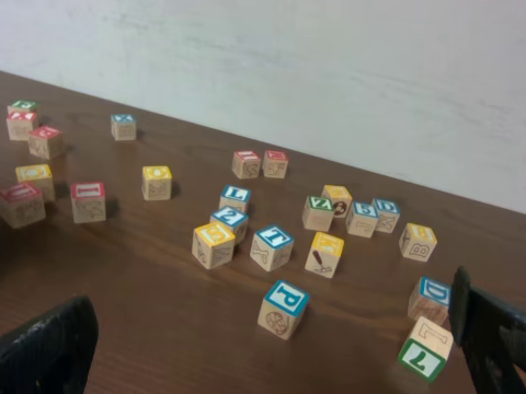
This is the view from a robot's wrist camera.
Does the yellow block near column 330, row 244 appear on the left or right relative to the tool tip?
The yellow block near column 330, row 244 is positioned to the gripper's right.
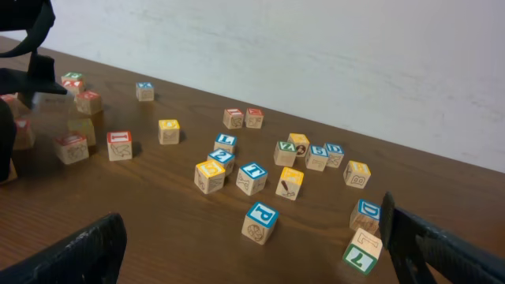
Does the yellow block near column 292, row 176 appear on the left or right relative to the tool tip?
The yellow block near column 292, row 176 is positioned to the gripper's right.
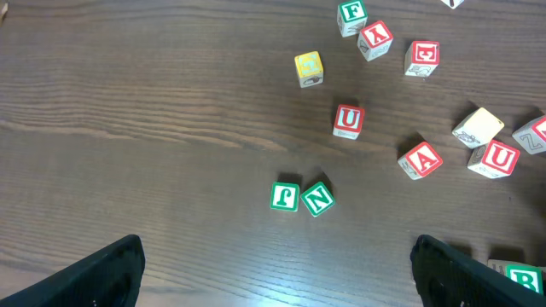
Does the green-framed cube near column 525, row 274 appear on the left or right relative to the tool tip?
The green-framed cube near column 525, row 274 is positioned to the gripper's right.
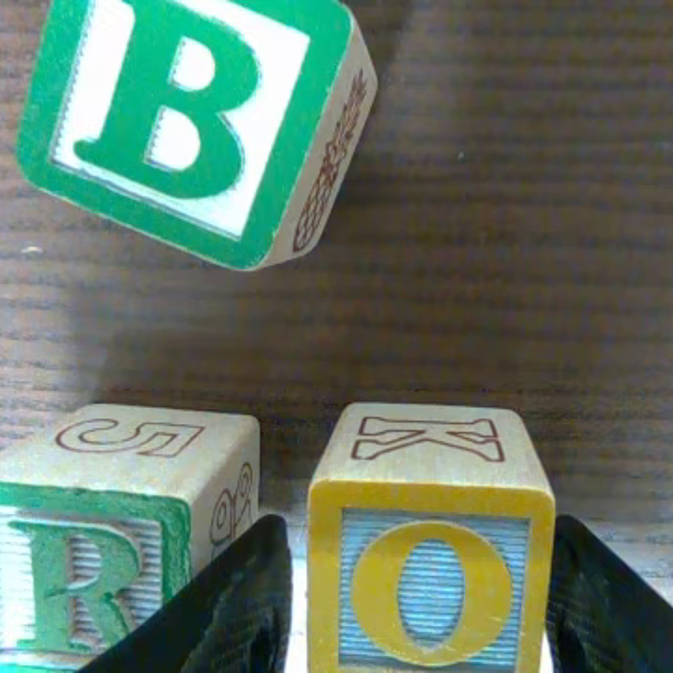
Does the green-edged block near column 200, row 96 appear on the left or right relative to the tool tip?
The green-edged block near column 200, row 96 is positioned to the gripper's left.
